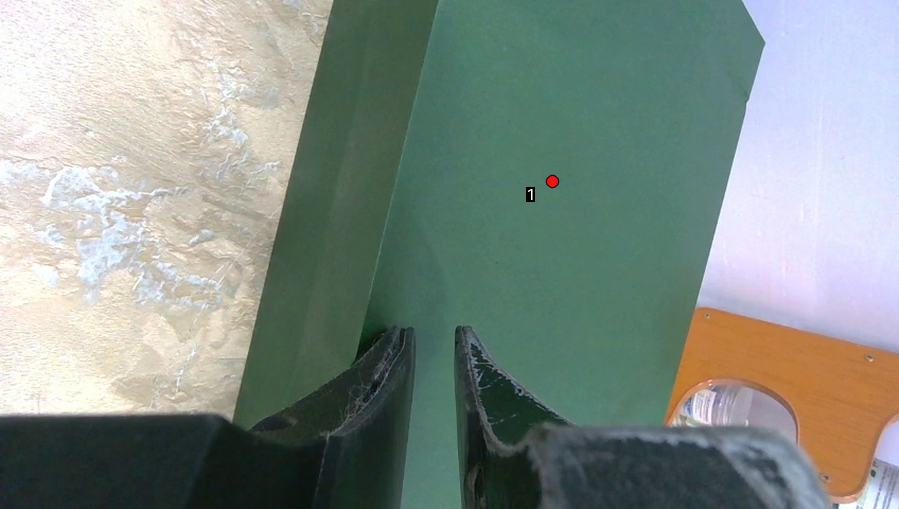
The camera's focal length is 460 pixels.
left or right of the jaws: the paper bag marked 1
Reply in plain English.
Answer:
Looks like right.
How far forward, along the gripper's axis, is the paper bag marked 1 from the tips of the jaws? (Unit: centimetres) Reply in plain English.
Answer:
The paper bag marked 1 is 6.7 centimetres ahead.
